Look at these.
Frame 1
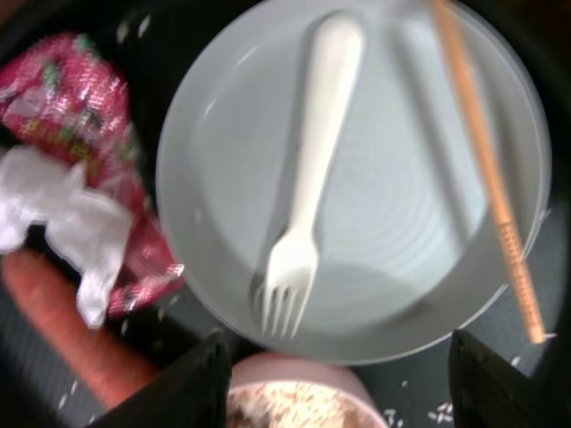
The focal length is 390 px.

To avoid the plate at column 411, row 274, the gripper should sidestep left.
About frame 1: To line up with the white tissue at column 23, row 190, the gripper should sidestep left.
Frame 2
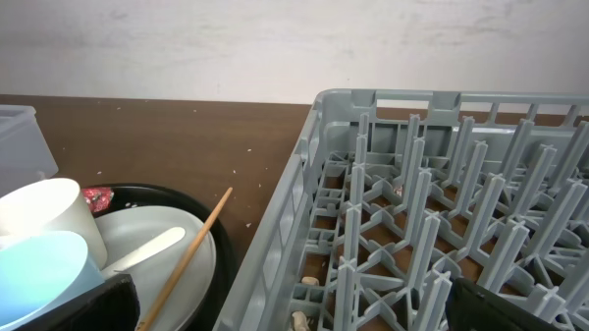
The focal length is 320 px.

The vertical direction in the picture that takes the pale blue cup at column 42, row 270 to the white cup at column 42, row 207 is up.
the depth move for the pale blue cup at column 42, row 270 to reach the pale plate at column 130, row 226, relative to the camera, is farther
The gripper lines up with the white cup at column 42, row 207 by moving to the left.
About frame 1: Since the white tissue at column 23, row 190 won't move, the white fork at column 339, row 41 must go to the left in the image to meet it.
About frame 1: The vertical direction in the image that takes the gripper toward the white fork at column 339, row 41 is up.
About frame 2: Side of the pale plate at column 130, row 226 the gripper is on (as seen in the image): right
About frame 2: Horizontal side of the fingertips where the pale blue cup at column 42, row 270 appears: left
